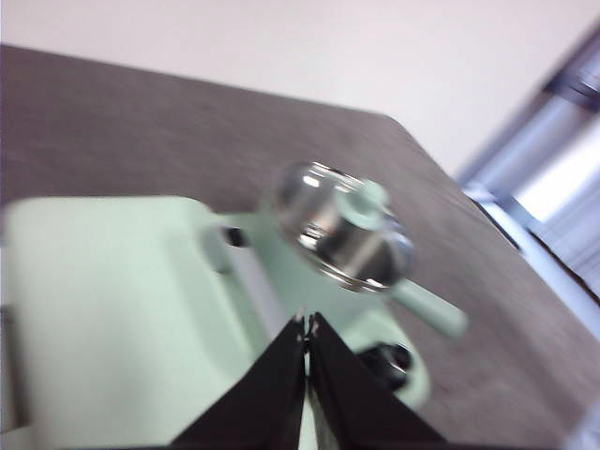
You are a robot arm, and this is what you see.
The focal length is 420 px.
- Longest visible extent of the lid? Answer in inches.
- I'd guess 5.9 inches.
